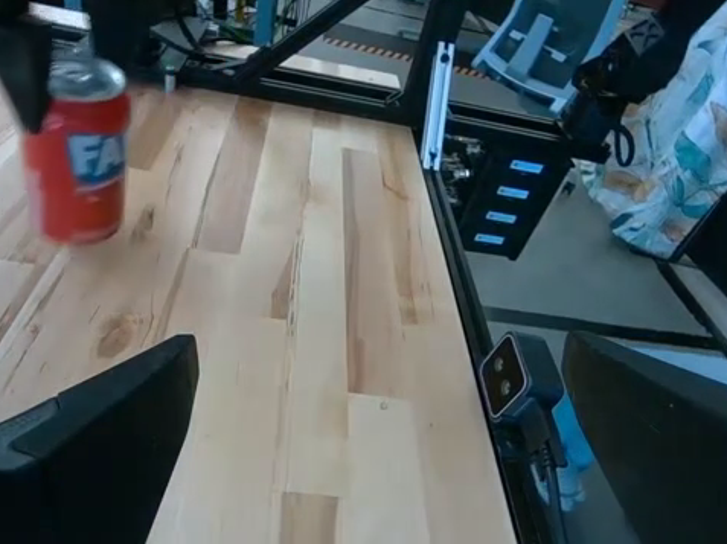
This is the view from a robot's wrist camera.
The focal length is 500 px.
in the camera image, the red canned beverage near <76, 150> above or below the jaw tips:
Above
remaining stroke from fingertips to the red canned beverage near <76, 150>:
8.4 in
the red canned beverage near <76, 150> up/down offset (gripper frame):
0.9 in up
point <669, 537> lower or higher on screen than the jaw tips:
Lower
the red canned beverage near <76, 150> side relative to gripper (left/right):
Left
